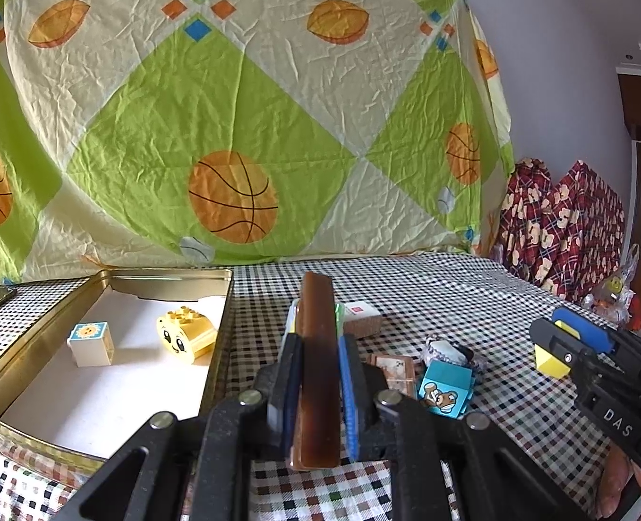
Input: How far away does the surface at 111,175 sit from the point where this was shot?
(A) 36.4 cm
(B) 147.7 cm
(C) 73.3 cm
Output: A
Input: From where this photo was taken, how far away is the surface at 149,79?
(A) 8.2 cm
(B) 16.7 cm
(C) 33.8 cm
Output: C
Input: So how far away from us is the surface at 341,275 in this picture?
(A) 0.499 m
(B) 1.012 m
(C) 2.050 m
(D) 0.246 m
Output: A
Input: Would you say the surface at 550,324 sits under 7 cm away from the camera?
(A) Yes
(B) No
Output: B
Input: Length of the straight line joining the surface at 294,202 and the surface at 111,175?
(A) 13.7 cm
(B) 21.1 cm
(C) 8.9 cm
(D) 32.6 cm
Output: D
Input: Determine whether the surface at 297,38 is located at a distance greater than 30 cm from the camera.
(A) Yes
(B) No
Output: A
